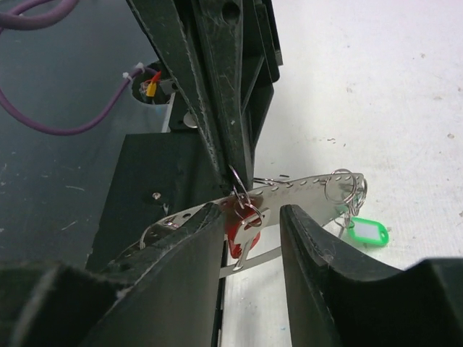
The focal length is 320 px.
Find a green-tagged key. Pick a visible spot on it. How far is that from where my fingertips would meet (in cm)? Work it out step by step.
Where the fingertips would meet: pixel (251, 211), depth ≈ 14.9 cm
Green-tagged key: pixel (367, 230), depth ≈ 28.4 cm
Ahead = object depth - fingertip depth = 28.4 - 14.9 = 13.5 cm
Right of the fingertips ≈ 10.2 cm
Down from the fingertips ≈ 3.4 cm
Total distance = √(ahead² + right² + down²) = √(13.5² + 10.2² + 3.4²) = 17.3 cm
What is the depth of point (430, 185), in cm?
31.6
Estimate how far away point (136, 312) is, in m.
0.051
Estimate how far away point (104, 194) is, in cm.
34.5
